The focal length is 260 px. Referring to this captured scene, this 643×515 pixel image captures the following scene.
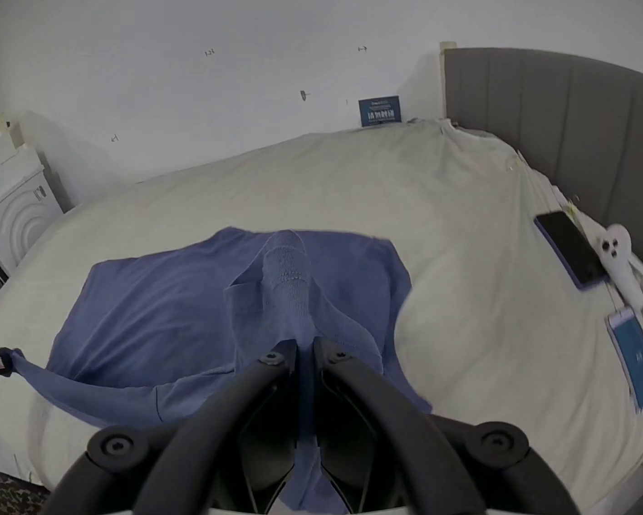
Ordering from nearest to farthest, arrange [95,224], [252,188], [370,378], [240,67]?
[370,378] → [252,188] → [95,224] → [240,67]

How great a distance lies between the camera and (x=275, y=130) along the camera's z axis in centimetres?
99.7

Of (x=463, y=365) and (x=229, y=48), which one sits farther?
(x=229, y=48)

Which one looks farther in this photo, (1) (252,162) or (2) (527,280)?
(1) (252,162)

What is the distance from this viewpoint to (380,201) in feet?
1.62

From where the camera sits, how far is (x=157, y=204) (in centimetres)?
71.8

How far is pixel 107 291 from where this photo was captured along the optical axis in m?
0.42

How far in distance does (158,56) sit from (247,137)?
1.883ft

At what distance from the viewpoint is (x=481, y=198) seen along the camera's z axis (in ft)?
1.42

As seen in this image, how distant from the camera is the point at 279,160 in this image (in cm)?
79.5

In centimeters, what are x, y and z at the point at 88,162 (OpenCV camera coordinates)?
(-132.3, -49.6, 98.5)

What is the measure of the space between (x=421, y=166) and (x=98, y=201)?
1412mm

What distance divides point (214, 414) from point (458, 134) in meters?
0.86

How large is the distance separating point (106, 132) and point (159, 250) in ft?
3.41

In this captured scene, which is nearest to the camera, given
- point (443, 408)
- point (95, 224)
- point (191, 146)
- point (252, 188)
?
point (443, 408)

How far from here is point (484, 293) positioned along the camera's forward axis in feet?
0.99

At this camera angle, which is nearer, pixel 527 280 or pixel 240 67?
pixel 527 280

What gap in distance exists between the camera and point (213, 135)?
98.7 centimetres

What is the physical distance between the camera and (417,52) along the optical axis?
78.3 centimetres

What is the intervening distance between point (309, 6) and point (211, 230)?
3.033 ft

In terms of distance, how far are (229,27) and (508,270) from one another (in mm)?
1175

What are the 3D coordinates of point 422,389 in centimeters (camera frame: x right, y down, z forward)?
(10.6, 14.1, 24.0)

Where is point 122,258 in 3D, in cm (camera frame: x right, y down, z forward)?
(-48.2, 1.5, 50.6)
